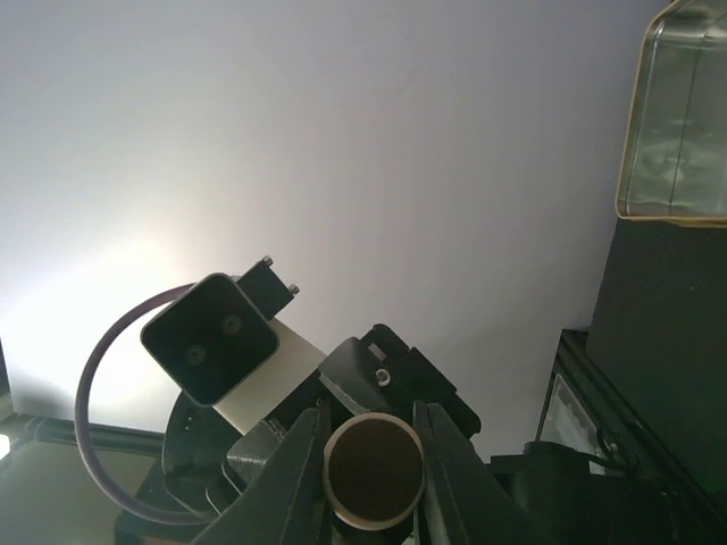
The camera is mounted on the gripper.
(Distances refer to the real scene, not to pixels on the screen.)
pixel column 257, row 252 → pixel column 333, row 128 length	21cm
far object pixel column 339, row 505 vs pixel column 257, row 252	pixel column 257, row 252
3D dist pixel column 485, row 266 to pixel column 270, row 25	44cm
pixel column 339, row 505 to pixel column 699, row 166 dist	47cm
